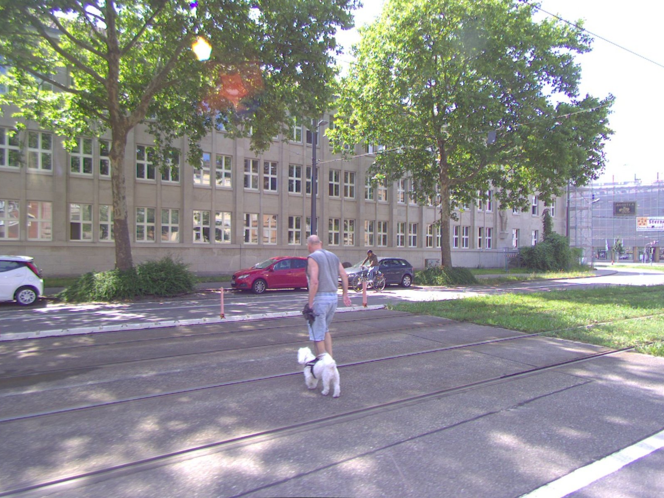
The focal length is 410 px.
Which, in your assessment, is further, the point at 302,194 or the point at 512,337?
the point at 302,194

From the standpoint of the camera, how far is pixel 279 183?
27995 mm

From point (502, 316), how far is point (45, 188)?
886 inches

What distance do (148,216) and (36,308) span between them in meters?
19.6

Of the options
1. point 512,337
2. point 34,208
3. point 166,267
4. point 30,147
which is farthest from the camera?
point 34,208

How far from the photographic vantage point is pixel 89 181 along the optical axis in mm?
21724

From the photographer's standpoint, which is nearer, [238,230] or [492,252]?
[238,230]

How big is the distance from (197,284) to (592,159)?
2194 cm

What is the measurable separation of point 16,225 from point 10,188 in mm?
6112

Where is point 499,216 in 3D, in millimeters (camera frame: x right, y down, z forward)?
(16212, -3036, 40747)

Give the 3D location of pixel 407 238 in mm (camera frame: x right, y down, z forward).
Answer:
(6468, -850, 35700)

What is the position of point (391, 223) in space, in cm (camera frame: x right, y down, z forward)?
(480, -199, 3342)

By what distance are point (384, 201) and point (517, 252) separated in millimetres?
13594

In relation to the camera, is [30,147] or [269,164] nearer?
[30,147]

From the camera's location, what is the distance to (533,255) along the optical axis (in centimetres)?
3487

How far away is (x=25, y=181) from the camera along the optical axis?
20.1 metres

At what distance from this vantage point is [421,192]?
1186 inches

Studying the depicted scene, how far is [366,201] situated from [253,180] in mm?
9322

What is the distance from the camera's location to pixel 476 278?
23330 millimetres

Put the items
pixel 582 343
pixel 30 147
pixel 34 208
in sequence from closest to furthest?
pixel 582 343, pixel 30 147, pixel 34 208

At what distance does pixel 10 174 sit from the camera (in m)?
19.8

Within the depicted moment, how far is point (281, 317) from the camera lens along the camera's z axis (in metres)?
9.08

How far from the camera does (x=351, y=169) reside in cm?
3168
